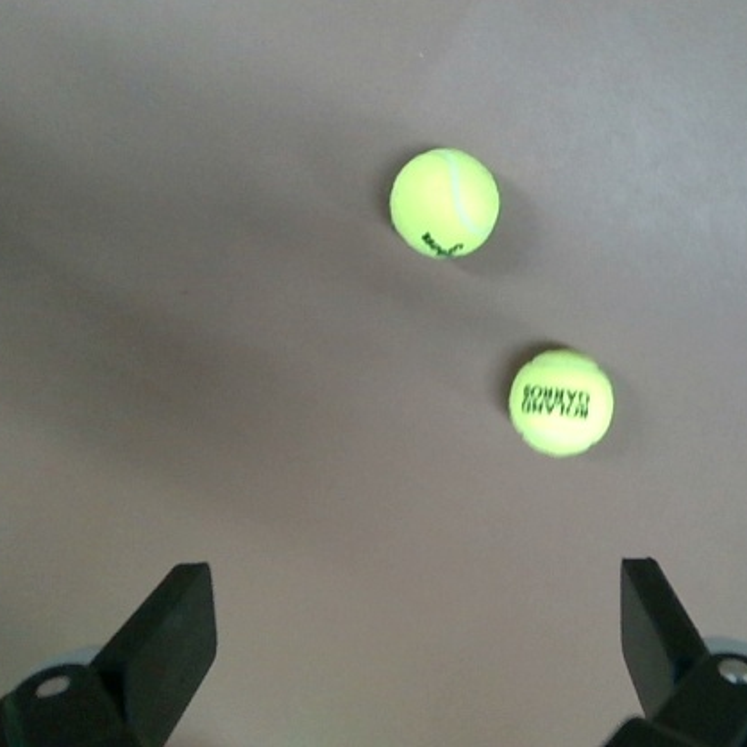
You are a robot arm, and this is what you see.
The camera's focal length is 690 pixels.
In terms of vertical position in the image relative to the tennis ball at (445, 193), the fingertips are further down.
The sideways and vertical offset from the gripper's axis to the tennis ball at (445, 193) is 3 millimeters to the right and 105 millimeters up.
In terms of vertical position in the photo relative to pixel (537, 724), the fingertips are further up.
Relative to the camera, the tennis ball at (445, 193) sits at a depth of 407 millimeters.
